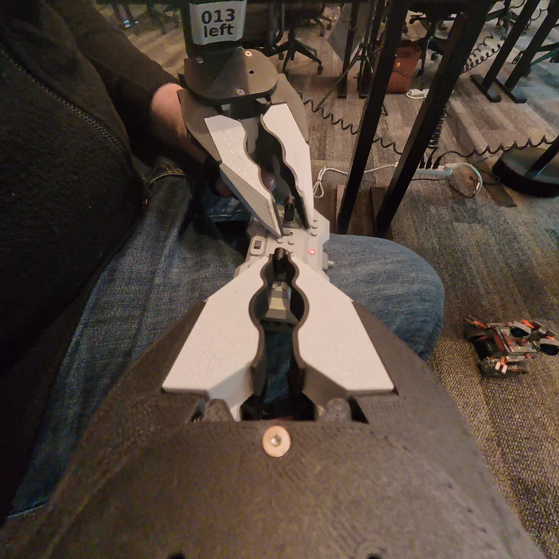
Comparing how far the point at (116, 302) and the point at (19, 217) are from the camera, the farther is the point at (116, 302).
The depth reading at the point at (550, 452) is 652 millimetres.
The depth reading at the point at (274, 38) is 1528 millimetres.
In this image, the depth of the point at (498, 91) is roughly 2039 millimetres.
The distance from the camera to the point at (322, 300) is 95 millimetres.
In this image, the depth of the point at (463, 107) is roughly 1870 millimetres.
